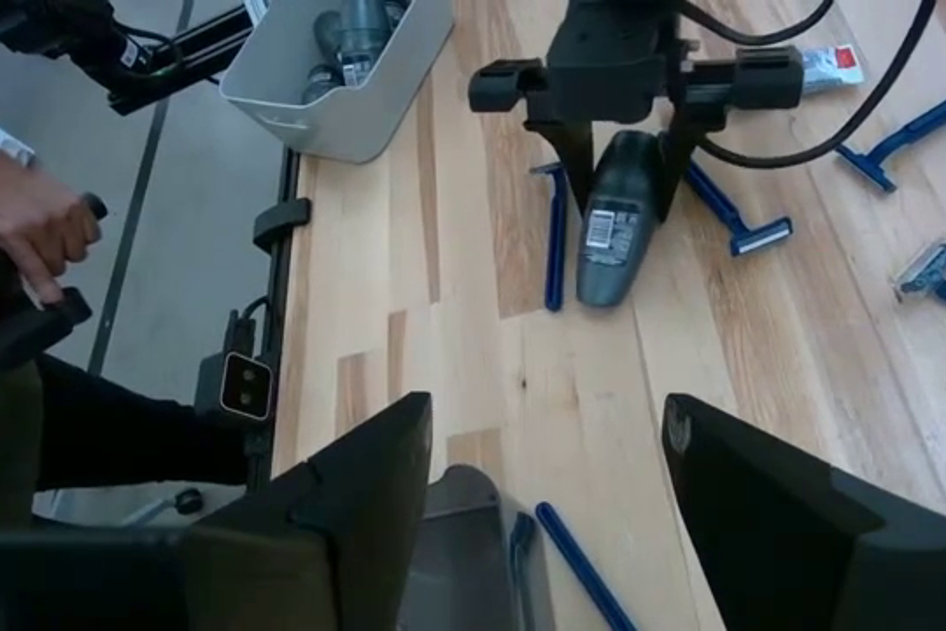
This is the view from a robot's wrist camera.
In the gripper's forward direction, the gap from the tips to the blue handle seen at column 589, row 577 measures 0.14m.
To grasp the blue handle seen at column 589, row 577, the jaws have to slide right.
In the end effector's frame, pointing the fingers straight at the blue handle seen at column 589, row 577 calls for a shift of 0.04m to the right and 0.18m down.
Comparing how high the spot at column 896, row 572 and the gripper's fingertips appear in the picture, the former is lower.
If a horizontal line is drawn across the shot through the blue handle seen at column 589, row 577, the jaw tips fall above it.
